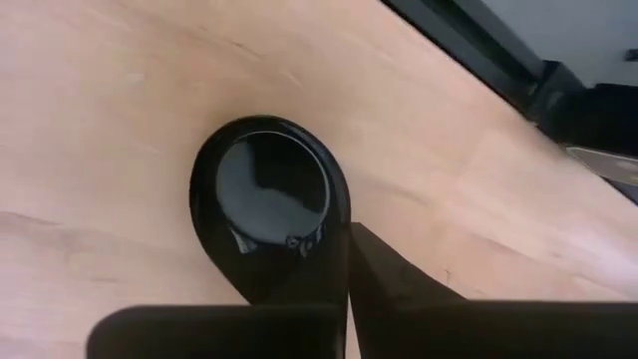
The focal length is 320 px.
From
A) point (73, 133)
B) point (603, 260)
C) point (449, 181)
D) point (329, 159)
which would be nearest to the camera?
point (73, 133)

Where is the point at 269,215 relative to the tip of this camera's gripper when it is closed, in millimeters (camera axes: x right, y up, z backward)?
(-26, 7, -2)

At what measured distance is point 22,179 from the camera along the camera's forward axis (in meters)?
0.087

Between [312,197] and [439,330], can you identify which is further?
[312,197]

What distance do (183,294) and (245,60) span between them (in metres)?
0.086

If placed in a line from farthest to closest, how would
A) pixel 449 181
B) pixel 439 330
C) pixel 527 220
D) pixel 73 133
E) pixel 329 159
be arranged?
pixel 527 220 → pixel 449 181 → pixel 329 159 → pixel 73 133 → pixel 439 330

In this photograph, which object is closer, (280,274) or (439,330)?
(439,330)

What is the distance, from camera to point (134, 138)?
0.093 metres

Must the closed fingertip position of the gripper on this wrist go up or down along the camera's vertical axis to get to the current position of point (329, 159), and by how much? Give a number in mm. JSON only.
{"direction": "up", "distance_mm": 26}

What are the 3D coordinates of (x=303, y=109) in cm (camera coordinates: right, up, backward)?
(-0.4, 2.4, -10.7)

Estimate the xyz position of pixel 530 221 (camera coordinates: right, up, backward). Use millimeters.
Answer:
(118, -22, -176)

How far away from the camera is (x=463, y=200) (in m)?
0.151

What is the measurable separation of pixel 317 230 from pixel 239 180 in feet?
0.110

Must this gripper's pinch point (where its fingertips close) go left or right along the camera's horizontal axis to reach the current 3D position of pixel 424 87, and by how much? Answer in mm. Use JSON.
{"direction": "right", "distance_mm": 30}

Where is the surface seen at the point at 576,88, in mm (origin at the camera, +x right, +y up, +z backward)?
(113, 40, -139)

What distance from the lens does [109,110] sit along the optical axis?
0.288 feet

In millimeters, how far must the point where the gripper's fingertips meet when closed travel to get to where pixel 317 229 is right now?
13

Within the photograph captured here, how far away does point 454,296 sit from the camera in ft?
0.203

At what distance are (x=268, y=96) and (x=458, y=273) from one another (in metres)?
0.138

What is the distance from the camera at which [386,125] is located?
0.394 ft

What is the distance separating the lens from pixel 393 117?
0.120m

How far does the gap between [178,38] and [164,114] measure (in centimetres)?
2.1

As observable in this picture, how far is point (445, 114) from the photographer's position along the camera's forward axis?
127 mm

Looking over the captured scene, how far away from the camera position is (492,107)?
13.5cm

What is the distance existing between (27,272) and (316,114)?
0.333 feet

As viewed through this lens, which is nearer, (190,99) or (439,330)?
(439,330)
